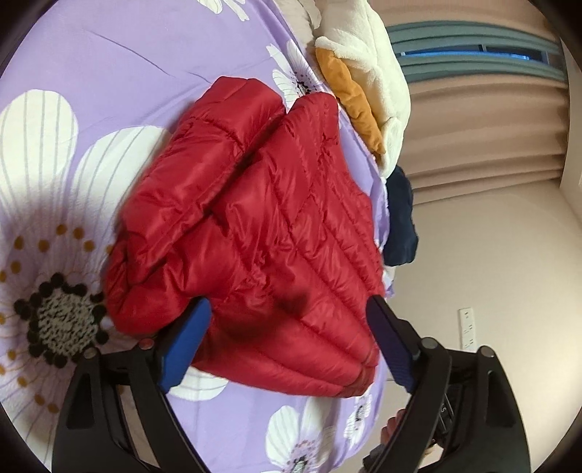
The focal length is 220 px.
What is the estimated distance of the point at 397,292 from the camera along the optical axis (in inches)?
47.19

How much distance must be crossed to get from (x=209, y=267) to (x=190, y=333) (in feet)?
0.10

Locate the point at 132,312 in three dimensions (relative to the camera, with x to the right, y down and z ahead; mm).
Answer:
(-67, 32, 73)

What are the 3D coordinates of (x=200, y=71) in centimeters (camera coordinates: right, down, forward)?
(-8.6, -15.9, 15.6)

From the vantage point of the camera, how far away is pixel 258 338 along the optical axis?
0.411 ft

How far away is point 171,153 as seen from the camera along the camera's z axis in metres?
0.09

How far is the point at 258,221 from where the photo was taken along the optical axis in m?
0.11

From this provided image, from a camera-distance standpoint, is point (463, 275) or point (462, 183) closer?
point (463, 275)

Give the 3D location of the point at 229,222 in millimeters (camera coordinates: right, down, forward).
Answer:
(-27, -7, 95)

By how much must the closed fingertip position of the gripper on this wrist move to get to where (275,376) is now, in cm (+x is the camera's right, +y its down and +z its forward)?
(-1.0, 6.1, 0.2)

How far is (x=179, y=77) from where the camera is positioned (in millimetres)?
134

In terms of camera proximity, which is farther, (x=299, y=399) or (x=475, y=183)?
(x=475, y=183)

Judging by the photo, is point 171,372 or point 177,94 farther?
point 177,94

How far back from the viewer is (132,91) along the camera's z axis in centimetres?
9.6

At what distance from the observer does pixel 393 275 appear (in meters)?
0.82

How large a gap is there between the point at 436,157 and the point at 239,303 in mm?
1582

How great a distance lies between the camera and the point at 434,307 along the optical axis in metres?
1.02

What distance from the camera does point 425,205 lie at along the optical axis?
1.50 meters

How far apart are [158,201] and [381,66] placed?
53.8cm

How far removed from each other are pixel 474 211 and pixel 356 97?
144.4 centimetres

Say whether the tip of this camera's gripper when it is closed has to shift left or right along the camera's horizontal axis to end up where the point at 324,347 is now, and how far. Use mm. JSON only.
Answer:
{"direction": "right", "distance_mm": 25}

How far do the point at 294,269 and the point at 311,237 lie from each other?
2.5 cm

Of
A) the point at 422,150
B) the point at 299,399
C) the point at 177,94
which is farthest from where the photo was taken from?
the point at 422,150

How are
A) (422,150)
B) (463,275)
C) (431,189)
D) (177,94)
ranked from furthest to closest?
(431,189) > (422,150) > (463,275) > (177,94)

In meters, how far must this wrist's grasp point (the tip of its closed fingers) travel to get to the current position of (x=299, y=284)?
0.01

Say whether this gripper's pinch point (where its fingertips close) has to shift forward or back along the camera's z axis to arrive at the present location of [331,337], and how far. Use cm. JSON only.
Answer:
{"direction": "forward", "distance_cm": 2.8}

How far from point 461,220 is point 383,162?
120.0cm
